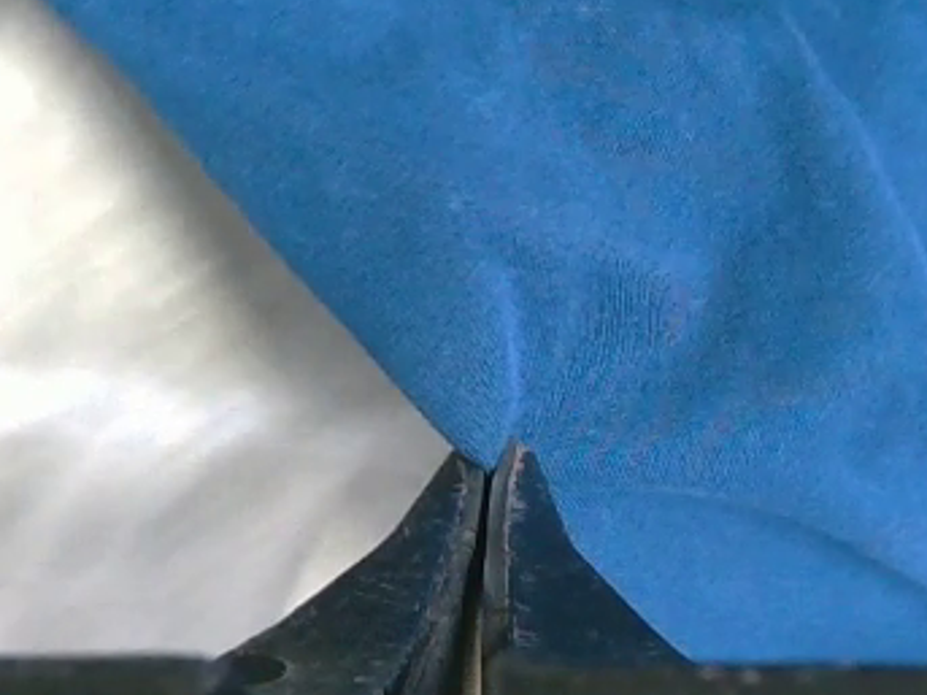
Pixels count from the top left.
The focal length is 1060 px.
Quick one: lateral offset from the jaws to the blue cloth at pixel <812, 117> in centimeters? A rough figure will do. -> 5 cm right
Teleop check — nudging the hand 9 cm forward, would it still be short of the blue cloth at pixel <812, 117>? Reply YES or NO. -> NO
